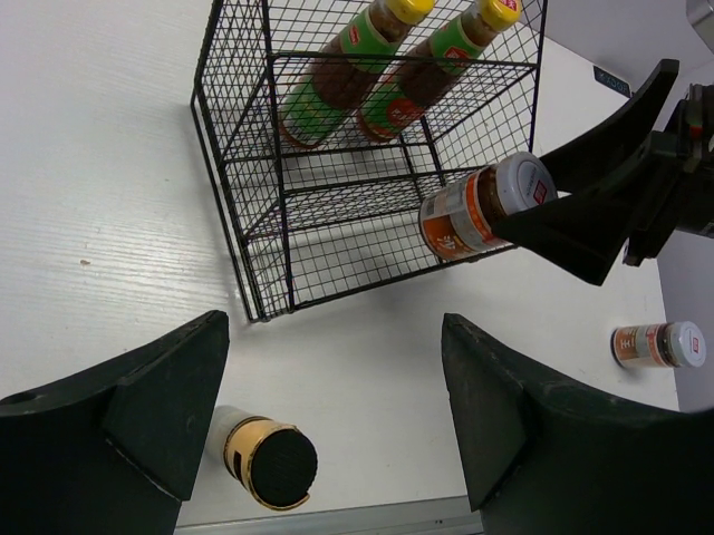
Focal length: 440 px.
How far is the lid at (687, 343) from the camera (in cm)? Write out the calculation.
Actual span ≈ 5.7 cm
Edges: (682, 322), (693, 365)
Apparent span = √((693 − 682)² + (365 − 322)²) = 44 px
Depth = focal length × actual span / apparent span = 440 × 5.7 / 44 = 57.0 cm
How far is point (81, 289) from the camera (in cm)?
35.3
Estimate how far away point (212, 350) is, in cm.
13.3
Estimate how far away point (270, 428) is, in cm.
23.8
